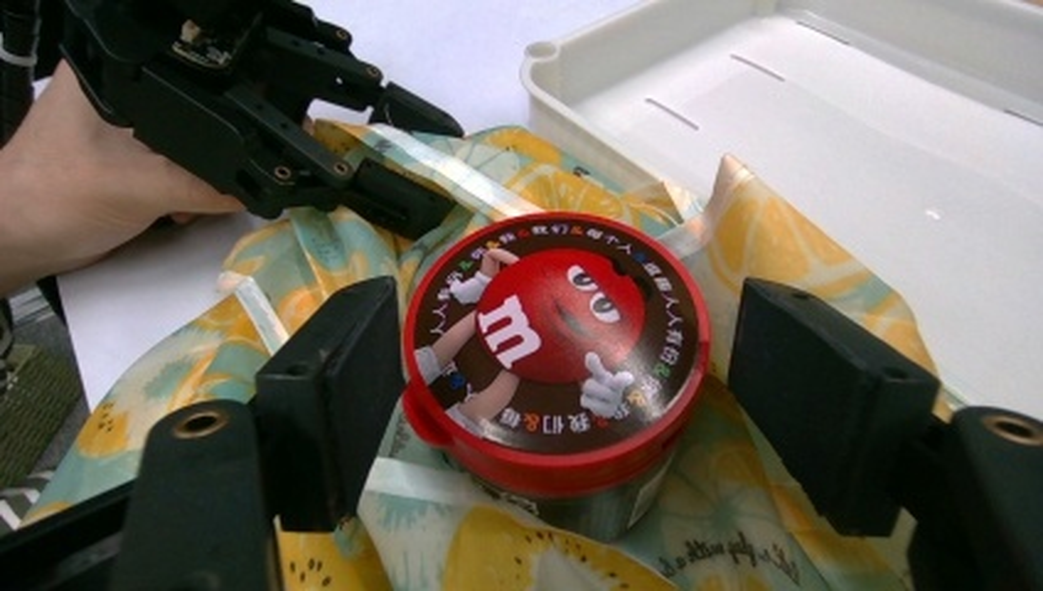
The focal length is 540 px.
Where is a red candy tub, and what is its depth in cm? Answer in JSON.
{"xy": [559, 323], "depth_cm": 10.9}
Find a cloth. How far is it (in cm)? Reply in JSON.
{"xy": [729, 535], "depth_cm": 14.6}
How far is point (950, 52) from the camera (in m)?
0.264
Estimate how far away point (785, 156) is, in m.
0.243
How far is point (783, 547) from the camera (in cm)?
14.0
